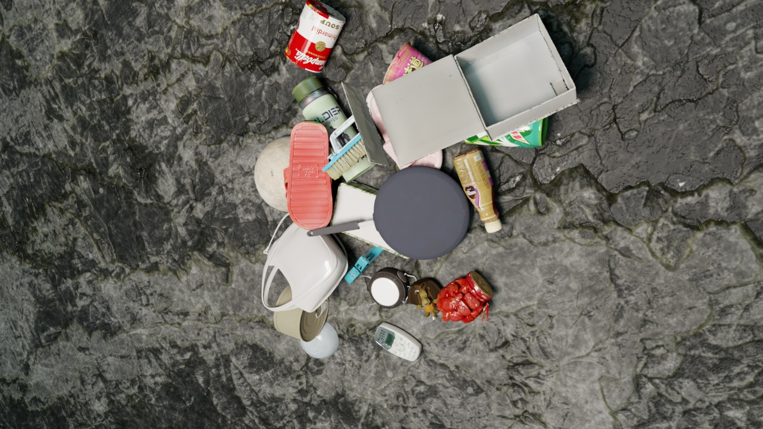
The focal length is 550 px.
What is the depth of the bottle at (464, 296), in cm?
114.3
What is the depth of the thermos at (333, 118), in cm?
116.5
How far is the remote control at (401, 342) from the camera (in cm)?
127.3
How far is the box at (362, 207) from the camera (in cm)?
119.4
